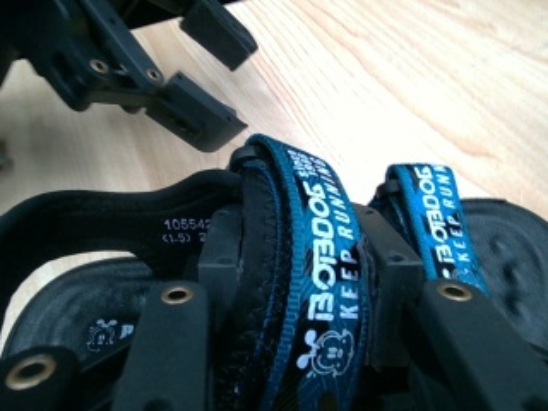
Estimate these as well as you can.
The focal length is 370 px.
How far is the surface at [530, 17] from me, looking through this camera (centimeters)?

28.4 cm.

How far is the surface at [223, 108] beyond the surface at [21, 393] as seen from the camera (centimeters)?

10.7 cm.

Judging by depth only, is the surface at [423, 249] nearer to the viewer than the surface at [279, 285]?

No.

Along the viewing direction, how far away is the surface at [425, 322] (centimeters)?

6.7 cm.

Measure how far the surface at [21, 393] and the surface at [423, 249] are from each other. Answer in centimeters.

8.4 cm.

